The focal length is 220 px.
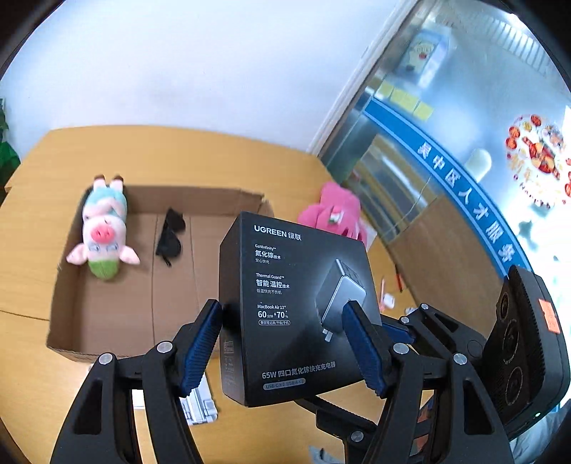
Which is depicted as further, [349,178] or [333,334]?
[349,178]

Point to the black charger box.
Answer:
(296, 311)

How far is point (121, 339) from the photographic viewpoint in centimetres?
27.0

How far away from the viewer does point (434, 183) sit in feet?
2.039

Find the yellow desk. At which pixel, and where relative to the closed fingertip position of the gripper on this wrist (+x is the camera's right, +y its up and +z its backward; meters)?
[171,157], offset (-0.358, 0.315, -0.469)

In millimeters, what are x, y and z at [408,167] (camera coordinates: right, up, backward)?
(490, 301, -712)

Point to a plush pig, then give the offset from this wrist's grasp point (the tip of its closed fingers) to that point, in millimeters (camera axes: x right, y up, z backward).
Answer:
[101, 232], offset (-295, 54, -136)

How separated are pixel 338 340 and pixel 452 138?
2.667ft

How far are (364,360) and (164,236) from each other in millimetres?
436

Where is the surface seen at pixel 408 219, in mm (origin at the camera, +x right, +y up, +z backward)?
(481, 96, -735)

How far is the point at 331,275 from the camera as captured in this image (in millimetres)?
126

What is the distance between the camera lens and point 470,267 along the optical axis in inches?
20.01

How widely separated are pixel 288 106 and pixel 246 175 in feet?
1.385

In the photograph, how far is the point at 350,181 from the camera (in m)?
1.004

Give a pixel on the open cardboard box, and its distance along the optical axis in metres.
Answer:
[117, 303], 0.300 metres

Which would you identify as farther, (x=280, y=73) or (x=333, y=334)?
(x=280, y=73)

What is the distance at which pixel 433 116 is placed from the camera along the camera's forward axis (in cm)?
57.1

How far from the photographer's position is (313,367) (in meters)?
0.102

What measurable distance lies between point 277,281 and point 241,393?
6.0 centimetres

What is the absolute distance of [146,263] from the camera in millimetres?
372

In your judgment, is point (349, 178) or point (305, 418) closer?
point (305, 418)
